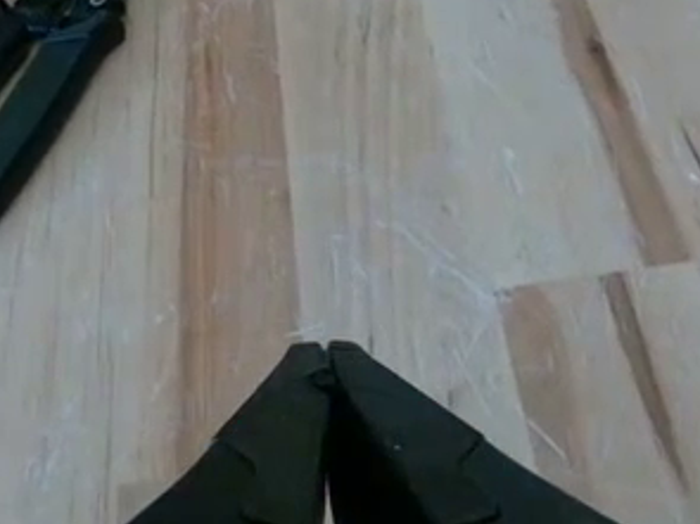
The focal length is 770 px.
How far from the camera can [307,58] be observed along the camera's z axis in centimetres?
22.4

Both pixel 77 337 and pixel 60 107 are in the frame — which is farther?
pixel 60 107

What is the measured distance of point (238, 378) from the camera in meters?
0.174

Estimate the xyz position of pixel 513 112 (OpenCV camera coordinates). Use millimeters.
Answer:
(42, -39, 203)

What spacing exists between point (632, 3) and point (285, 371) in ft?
0.560

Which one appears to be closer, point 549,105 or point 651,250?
point 651,250

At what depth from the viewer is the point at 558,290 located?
0.176 meters

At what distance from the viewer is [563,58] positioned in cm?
21.1

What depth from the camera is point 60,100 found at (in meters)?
0.219

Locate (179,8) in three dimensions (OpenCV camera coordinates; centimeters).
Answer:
(-5.6, -8.3, 24.4)

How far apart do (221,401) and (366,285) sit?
4.3cm

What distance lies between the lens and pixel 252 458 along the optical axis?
7.0 cm

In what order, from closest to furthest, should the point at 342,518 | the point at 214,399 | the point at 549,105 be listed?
the point at 342,518, the point at 214,399, the point at 549,105

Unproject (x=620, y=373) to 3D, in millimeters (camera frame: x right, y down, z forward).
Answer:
(55, 23, 165)

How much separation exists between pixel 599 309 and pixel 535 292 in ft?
0.044

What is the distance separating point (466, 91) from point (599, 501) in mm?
109

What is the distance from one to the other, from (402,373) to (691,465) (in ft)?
0.189

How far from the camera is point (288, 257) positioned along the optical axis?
189 mm

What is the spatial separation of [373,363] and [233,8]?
0.173m

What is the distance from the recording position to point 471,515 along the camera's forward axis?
63 millimetres

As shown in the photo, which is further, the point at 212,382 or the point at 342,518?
the point at 212,382

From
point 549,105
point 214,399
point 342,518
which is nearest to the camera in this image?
point 342,518

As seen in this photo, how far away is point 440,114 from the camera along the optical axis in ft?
0.677
